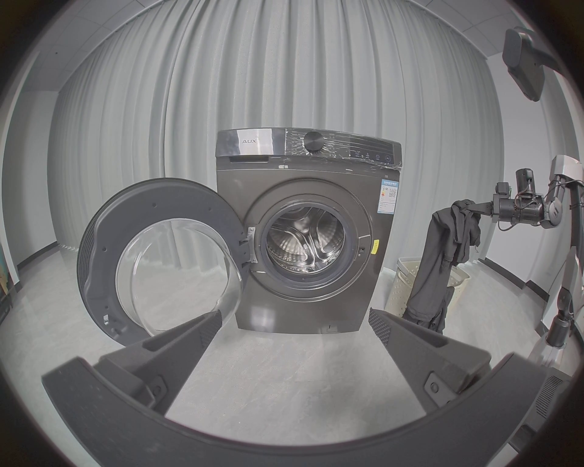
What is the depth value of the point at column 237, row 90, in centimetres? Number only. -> 76.0
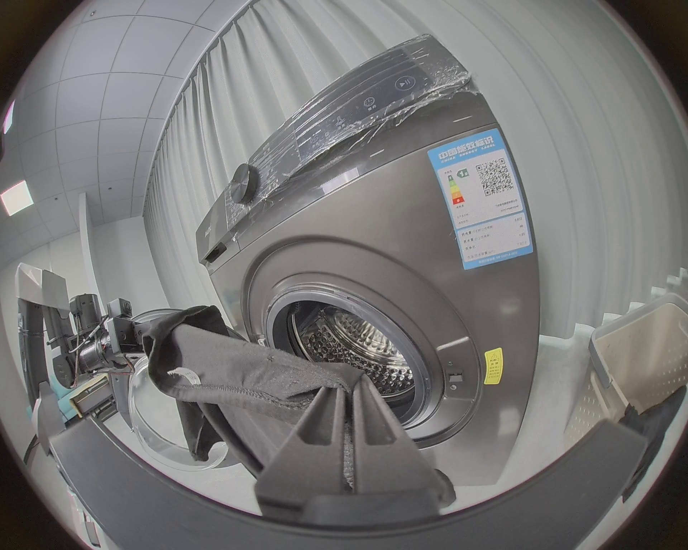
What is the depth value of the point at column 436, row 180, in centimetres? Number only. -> 14.1
